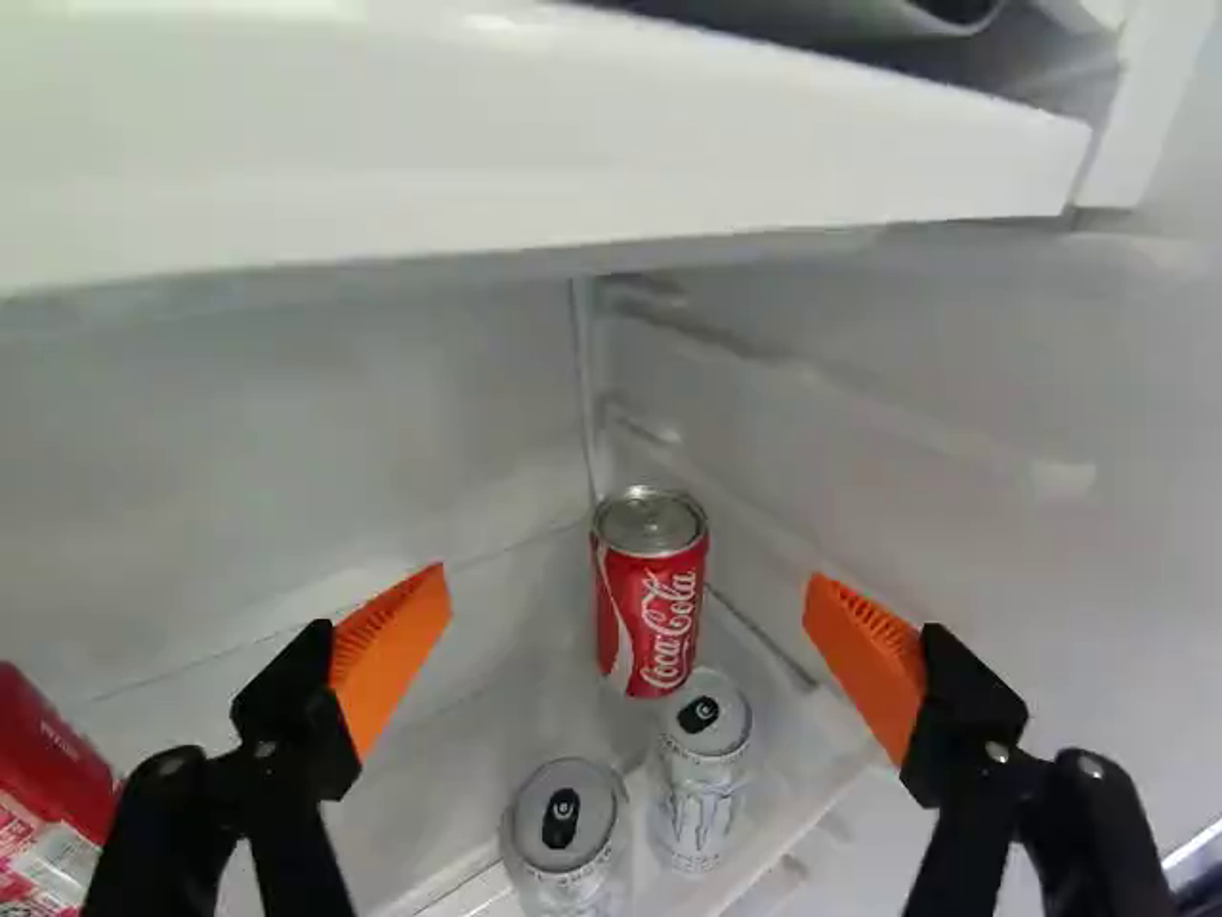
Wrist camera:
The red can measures five centimetres across.
